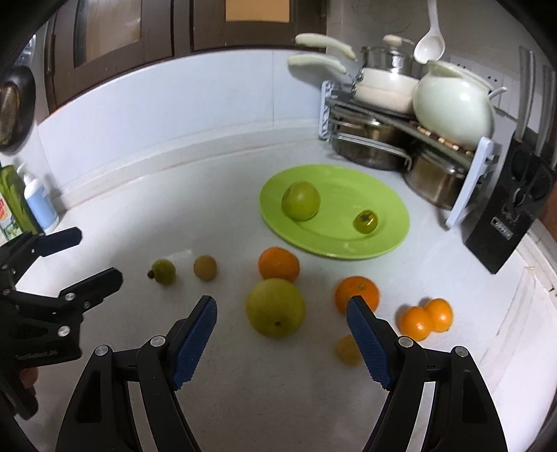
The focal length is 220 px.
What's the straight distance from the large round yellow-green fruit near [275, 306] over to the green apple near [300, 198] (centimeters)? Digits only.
14.2
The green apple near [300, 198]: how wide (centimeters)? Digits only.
4.7
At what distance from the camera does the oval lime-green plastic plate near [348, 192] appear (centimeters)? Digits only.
33.6
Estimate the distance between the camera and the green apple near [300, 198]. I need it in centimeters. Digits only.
25.4
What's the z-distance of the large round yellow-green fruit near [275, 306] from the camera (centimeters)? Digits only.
15.5
